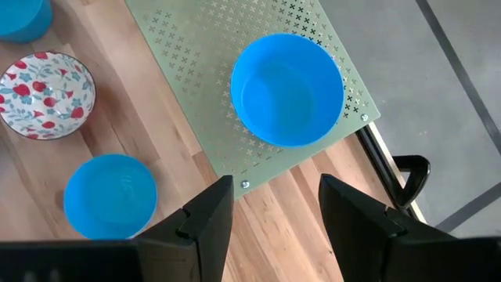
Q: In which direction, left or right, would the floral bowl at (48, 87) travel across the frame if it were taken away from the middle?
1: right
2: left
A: 2: left
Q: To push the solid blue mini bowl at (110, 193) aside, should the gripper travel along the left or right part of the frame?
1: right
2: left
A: 2: left
